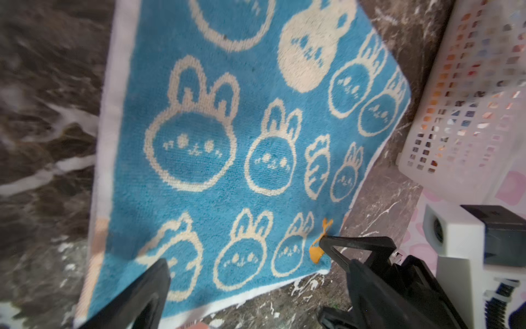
Input: From which side should air be blown at the white basket @ [463, 145] to move it away from the photo's middle, left or right?
Output: left
Input: Tapping the white basket @ [463, 145] on its left edge sends it which way, away from the centre or toward the centre of the image?
Output: away from the centre
